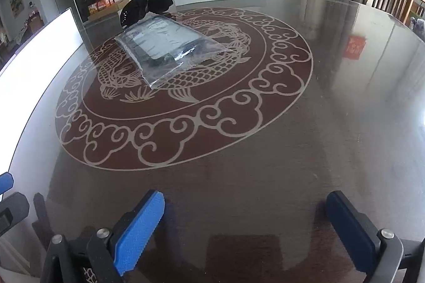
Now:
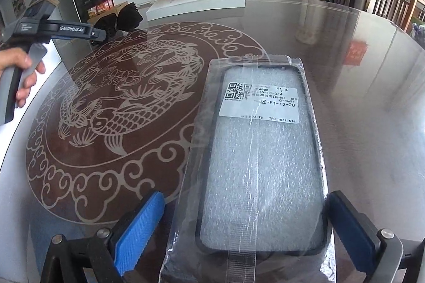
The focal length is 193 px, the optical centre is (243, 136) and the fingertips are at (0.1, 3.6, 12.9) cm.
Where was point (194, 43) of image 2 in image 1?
[234, 23]
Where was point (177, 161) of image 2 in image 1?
[253, 103]
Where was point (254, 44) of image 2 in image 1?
[287, 27]
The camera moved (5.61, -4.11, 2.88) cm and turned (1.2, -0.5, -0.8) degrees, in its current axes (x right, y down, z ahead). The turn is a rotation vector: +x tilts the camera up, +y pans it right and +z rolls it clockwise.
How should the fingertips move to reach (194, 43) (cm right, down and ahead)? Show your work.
In image 1: (234, 23)
Lens distortion: too large to triangulate
Estimated depth ≈ 22.7 cm
Right of the camera ≈ -6.4 cm
Down from the camera ≈ -12.3 cm
From the fingertips = (right, down, depth) − fingertips = (-6.4, -12.3, 22.7) − (0.1, 3.6, 12.9) = (-6.5, -15.9, 9.8) cm
Between the fingers? no
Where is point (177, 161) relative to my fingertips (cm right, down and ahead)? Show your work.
In image 1: (253, 103)
Lens distortion: small
With the camera's turn undone = (253, 103) rotated by (-1.2, 0.5, 0.8) degrees = (255, 107)
Disparity in x = 255 − 177 = 78 px
Pixels from centre = 255 − 243 = 12 px
Depth = (focal length × move right − pixels from centre × move ahead) / disparity = (193 × 5.61 − 12 × 2.88) / 78 = (1082.73 − 34.56) / 78 = 1048.17 / 78 = 13.4 cm
Right of the camera ≈ -4.9 cm
Down from the camera ≈ 1.8 cm
From the fingertips = (right, down, depth) − fingertips = (-4.9, 1.8, 13.4) − (0.1, 3.6, 12.9) = (-5.0, -1.8, 0.5) cm
Between the fingers? maybe
